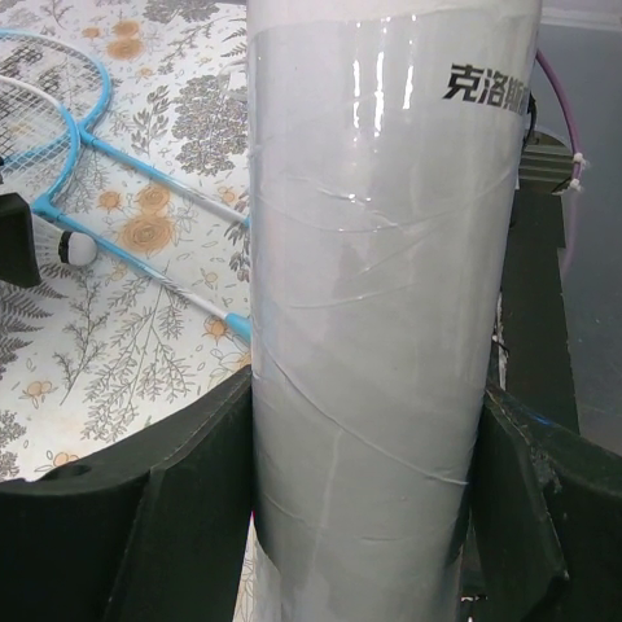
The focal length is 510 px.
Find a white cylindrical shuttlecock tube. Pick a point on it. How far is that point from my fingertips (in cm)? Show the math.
Where the fingertips would meet: at (362, 377), depth ≈ 14.9 cm
White cylindrical shuttlecock tube: at (390, 103), depth ≈ 8.1 cm
Ahead = object depth - fingertip depth = 8.1 - 14.9 = -6.8 cm
Right of the fingertips ≈ 0.5 cm
Down from the fingertips ≈ -5.2 cm
Total distance = √(ahead² + right² + down²) = √((-6.8)² + 0.5² + (-5.2)²) = 8.6 cm
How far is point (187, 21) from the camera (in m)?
0.603
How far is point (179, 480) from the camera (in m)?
0.078
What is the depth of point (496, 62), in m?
0.084
